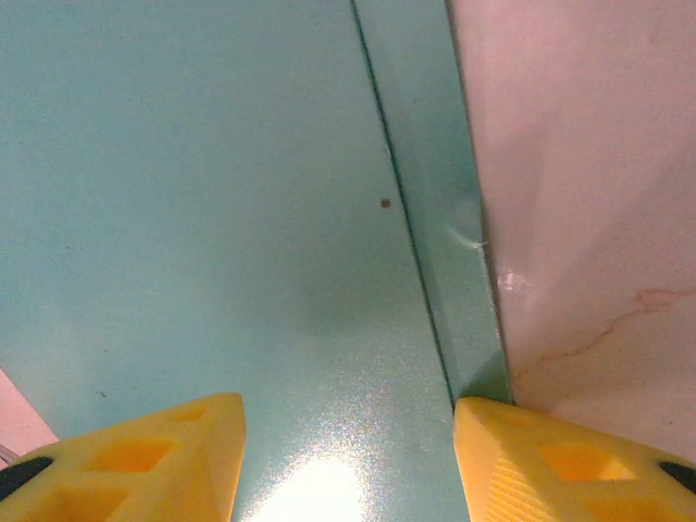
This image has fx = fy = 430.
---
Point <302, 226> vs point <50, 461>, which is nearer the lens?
point <50, 461>
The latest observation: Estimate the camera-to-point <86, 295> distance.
15.7 cm
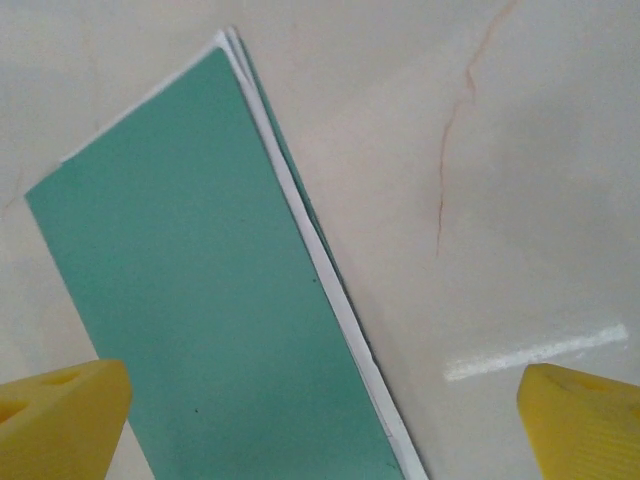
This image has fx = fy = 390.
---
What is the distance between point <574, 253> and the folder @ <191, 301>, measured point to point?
23.9 cm
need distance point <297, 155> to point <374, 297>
8.9 cm
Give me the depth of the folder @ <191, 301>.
28.7 cm
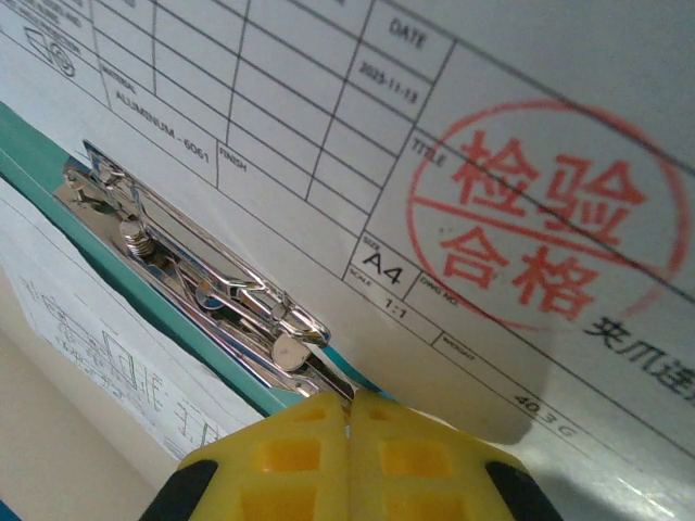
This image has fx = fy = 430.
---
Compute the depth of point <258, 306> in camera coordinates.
10.2 cm
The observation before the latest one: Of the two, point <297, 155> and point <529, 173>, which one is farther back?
point <297, 155>
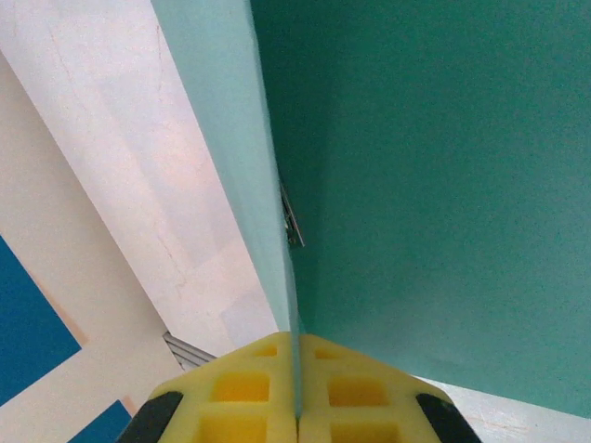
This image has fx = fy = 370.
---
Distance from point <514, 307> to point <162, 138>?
31.6 cm
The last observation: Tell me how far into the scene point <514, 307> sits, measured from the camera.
19.2 cm
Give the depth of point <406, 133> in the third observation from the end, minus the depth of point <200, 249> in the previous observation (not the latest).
8.5 cm
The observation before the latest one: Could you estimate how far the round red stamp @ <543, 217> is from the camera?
4.4 cm
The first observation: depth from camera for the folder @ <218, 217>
9.7 cm
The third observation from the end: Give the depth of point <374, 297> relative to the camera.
21.6 cm
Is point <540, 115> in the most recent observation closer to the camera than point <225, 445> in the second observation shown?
yes
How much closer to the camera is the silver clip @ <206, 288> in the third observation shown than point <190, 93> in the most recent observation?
17.1 cm
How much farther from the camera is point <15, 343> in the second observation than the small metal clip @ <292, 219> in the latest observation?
18.3 cm
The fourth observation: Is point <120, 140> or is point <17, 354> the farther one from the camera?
point <17, 354>
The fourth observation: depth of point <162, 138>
35.0 cm
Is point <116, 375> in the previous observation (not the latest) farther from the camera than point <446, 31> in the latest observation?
yes
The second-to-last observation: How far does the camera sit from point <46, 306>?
26.2 cm
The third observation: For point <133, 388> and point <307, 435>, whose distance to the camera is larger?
point <133, 388>
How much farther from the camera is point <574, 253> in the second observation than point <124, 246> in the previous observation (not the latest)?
4.4 cm
